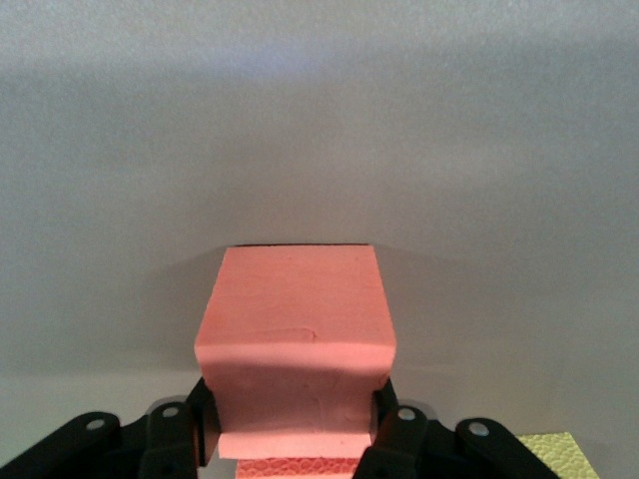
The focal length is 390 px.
[request] Which is closer: the surface at (67, 212), the red block at (296, 329)? Tell me briefly.
[reply] Looks like the red block at (296, 329).
[request] Tell me the distance from the viewpoint to the surface at (143, 353). [mm] Tell me briefly.
[reply] I'd say 197 mm.
[request] Between the surface at (531, 137) and the surface at (31, 368), what's closest to the camera? Tell me briefly.
[reply] It looks like the surface at (531, 137) is nearer.
